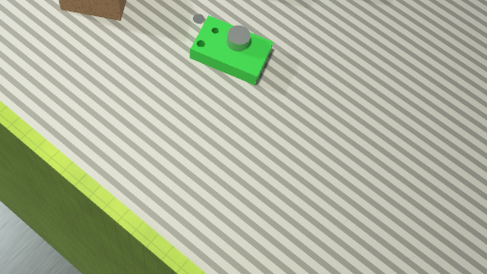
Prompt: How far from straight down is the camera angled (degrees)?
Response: 26 degrees.

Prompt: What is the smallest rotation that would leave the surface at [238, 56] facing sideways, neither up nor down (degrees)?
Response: 89 degrees.

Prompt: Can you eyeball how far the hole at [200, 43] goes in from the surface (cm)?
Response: 2 cm.

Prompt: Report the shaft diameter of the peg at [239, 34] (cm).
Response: 4 cm.

